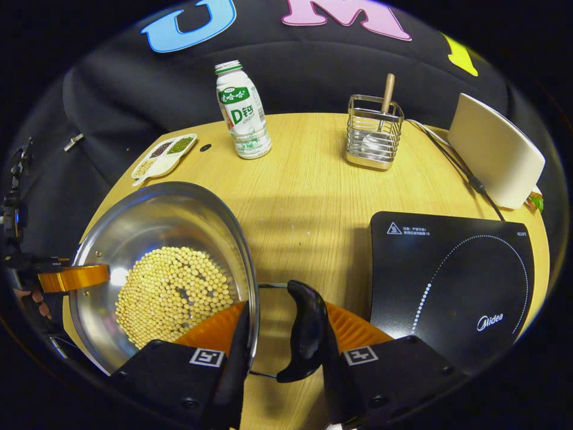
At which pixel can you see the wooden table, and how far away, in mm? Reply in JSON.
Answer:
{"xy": [310, 197], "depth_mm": 259}

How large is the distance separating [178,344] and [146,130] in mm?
752

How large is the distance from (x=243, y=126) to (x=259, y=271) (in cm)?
24.1

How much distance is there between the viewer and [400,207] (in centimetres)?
22.7

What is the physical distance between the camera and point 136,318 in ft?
0.511

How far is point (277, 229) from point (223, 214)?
0.312 ft

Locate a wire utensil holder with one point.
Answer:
[373,134]

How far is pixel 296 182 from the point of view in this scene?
281 millimetres

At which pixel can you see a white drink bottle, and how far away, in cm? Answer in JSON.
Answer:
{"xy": [243, 110], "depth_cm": 24.2}

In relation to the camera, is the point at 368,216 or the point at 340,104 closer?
the point at 368,216

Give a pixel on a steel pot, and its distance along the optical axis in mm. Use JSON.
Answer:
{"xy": [160, 221], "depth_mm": 204}

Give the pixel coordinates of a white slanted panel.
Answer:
(495, 153)

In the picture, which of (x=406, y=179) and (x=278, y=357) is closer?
(x=278, y=357)

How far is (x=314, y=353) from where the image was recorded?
0.078 meters

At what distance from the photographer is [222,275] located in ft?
0.614

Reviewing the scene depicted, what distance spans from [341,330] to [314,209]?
0.581 feet

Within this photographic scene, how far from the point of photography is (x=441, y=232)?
144 millimetres

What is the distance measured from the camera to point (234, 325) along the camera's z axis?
95 mm

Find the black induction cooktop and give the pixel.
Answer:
[447,274]

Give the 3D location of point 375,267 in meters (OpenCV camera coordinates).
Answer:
(0.074, 0.048, 0.140)

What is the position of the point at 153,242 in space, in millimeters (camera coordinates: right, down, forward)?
(-180, 42, 213)

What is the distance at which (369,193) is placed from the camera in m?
0.249

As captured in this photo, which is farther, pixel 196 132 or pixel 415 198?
pixel 196 132
